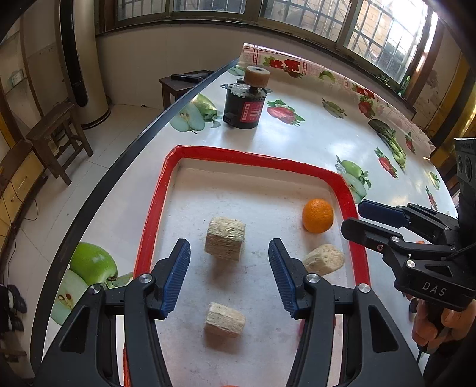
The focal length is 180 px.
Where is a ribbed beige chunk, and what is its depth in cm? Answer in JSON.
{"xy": [225, 243], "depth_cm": 12.8}
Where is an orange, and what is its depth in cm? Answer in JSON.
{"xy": [317, 215], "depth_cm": 16.0}
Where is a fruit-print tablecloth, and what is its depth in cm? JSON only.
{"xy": [297, 143], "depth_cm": 26.5}
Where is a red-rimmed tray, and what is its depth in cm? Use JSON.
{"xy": [155, 205], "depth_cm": 14.2}
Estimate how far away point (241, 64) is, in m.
0.41
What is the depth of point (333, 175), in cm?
19.7
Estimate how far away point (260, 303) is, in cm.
13.5
